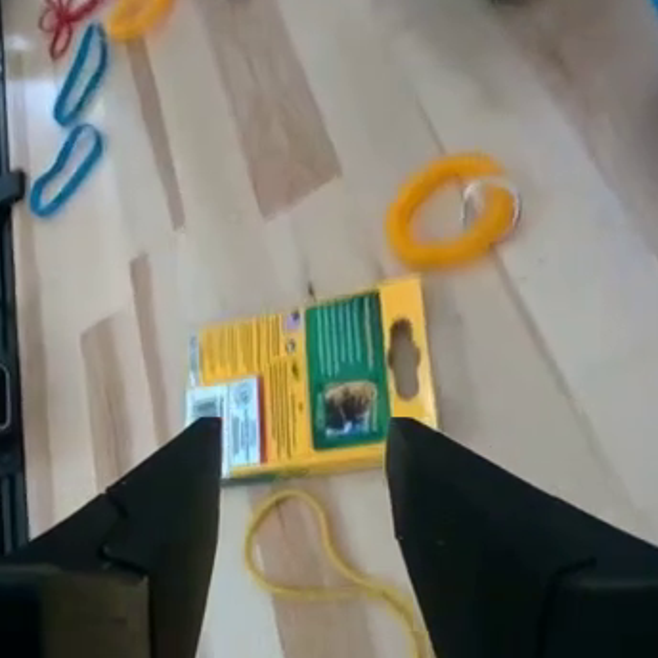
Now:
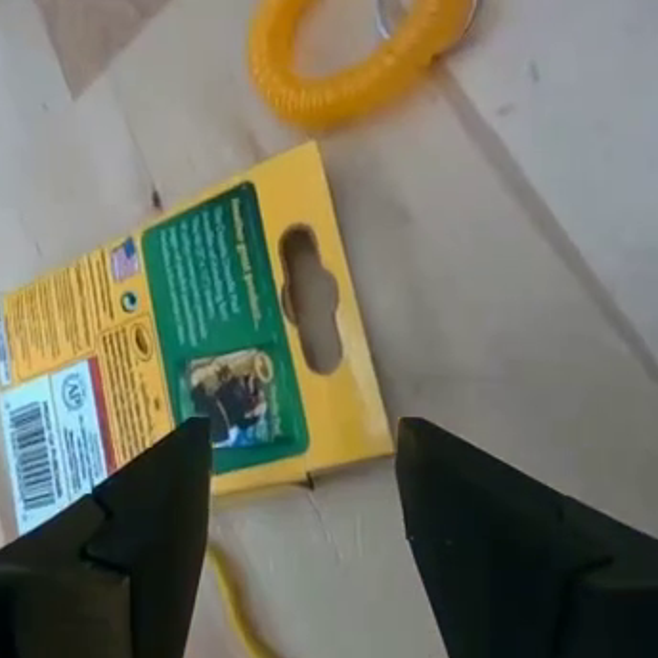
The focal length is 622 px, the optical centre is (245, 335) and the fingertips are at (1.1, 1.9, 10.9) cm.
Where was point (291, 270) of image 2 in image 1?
[394, 341]
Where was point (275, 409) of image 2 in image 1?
[374, 415]
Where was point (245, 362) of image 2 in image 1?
[360, 388]
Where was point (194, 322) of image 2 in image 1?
[331, 362]
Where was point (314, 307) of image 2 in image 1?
[405, 362]
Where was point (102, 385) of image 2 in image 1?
[264, 392]
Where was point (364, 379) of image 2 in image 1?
[428, 404]
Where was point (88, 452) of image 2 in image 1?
[248, 431]
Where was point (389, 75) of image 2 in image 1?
[464, 250]
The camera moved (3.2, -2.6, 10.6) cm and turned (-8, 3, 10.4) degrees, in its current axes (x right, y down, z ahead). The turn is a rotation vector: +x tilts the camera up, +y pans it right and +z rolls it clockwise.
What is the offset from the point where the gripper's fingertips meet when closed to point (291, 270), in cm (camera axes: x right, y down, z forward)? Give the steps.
Match in image 1: (394, 341)
Lens distortion: small
Without the rotation = (394, 341) rotated by (8, -3, -10.4) degrees = (352, 230)
Disparity in x = 352 - 291 = 61 px
Pixels from centre = 352 - 245 = 107 px
Depth = (focal length * move right - pixels from centre * move ahead) / disparity = (622 * 3.2 - 107 * 10.6) / 61 = (1990.4 - 1134.2) / 61 = 856.2 / 61 = 14.0 cm
Right of the camera = (x - centre x) * depth / focal length = (291 - 245) * 14.0 / 622 = 1.0 cm
Down from the camera = (y - centre y) * depth / focal length = (270 - 335) * 14.0 / 622 = -1.5 cm
From the fingertips = (right, down, depth) - fingertips = (1.0, -1.5, 14.0) - (1.1, 1.9, 10.9) = (-0.1, -3.4, 3.1) cm
Between the fingers? no
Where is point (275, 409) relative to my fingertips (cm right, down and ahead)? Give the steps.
Match in image 1: (374, 415)
Lens distortion: small
Without the rotation = (374, 415) rotated by (8, -3, -10.4) degrees = (344, 307)
Disparity in y = 307 - 409 = -102 px
Pixels from centre = 307 - 335 = -28 px
Depth = (focal length * move down - pixels from centre * move ahead) / disparity = (622 * (-2.6) - (-28) * 10.6) / (-102) = (-1617.2 - (-296.8)) / (-102) = -1320.4 / (-102) = 12.9 cm
Right of the camera = (x - centre x) * depth / focal length = (275 - 245) * 12.9 / 622 = 0.6 cm
Down from the camera = (y - centre y) * depth / focal length = (409 - 335) * 12.9 / 622 = 1.5 cm
From the fingertips = (right, down, depth) - fingertips = (0.6, 1.5, 12.9) - (1.1, 1.9, 10.9) = (-0.5, -0.4, 2.0) cm
Between the fingers? no
